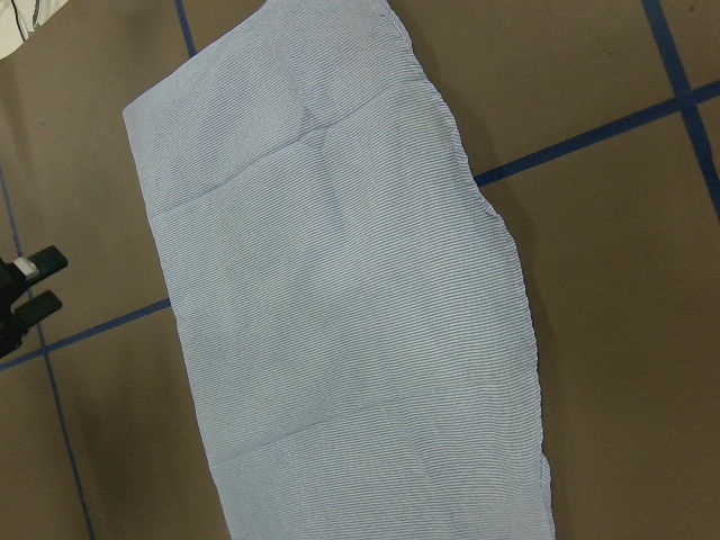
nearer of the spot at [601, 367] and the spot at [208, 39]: spot at [601, 367]
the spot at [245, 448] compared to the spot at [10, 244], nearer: spot at [245, 448]
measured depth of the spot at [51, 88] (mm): 671
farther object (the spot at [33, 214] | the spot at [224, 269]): spot at [33, 214]
